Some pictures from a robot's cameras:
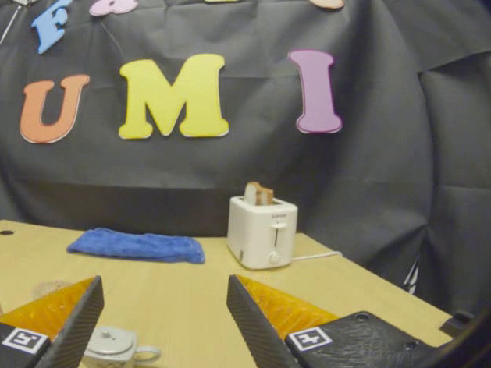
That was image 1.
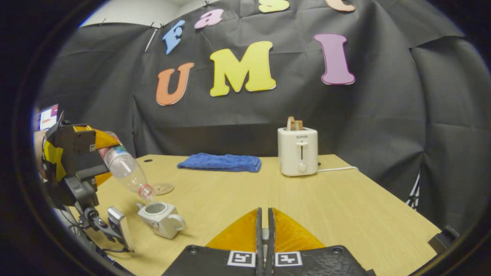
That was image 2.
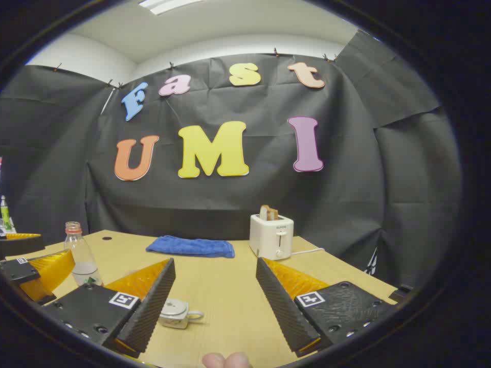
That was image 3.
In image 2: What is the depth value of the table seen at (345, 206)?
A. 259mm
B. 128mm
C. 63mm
A.
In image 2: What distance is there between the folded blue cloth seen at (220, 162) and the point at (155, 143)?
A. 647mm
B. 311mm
A.
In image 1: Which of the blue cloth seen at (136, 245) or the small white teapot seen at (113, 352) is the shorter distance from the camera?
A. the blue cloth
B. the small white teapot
B.
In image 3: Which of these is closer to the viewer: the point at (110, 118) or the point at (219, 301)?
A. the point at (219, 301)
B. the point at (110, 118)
A.
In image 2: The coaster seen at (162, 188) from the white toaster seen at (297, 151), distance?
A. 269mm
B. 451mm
B.
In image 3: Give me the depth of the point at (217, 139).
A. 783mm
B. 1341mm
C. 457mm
A.
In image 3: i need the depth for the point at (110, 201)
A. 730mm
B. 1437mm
A.
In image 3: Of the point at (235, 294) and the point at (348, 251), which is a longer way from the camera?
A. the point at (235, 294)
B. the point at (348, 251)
B.
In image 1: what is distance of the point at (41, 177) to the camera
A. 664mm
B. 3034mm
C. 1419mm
A.
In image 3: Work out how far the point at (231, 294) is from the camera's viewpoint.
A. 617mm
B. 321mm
B.
